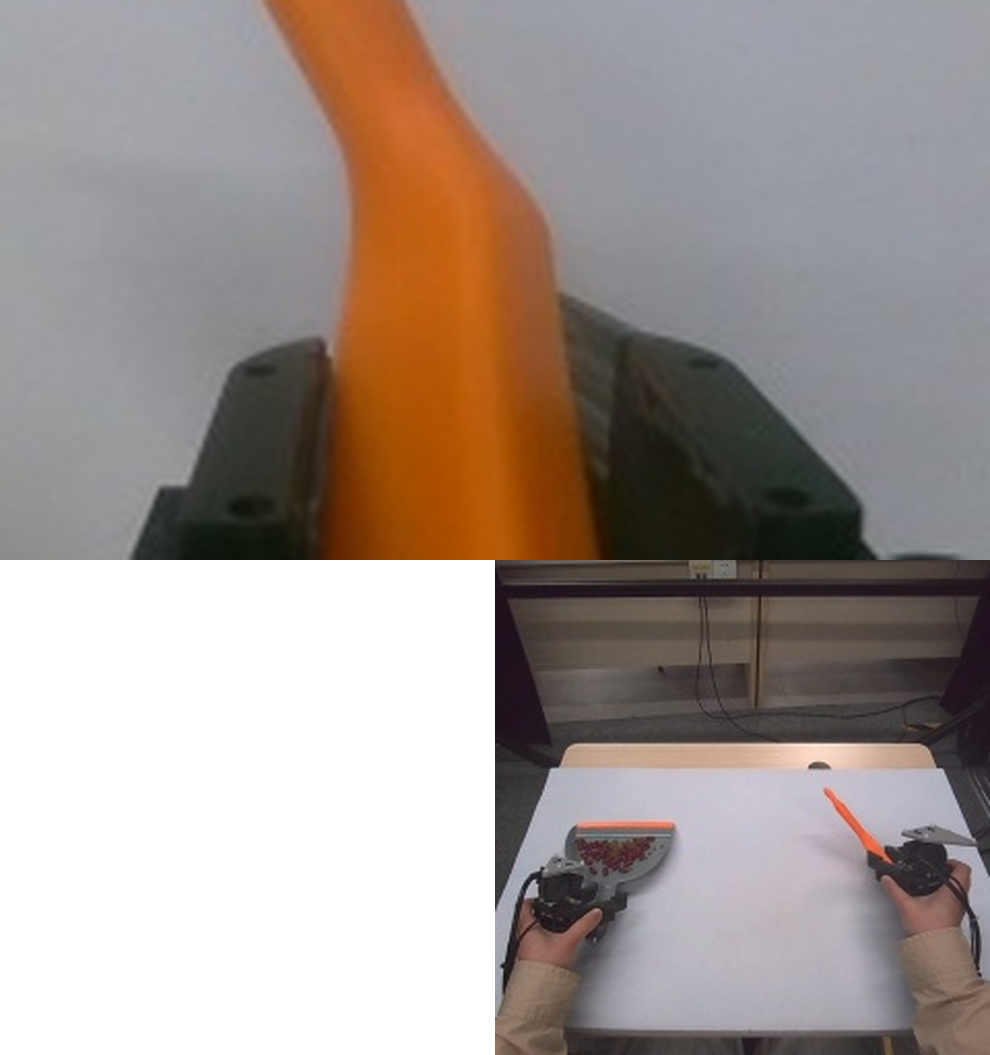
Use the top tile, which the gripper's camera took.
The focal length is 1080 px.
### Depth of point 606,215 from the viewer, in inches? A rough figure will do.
~8 inches.

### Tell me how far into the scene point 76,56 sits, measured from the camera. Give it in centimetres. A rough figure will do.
~23 centimetres.

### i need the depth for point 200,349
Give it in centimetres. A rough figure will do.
~18 centimetres.

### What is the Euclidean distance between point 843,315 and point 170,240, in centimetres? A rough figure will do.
~12 centimetres.

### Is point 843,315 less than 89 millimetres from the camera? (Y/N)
N.

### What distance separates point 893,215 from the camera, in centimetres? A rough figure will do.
~20 centimetres.

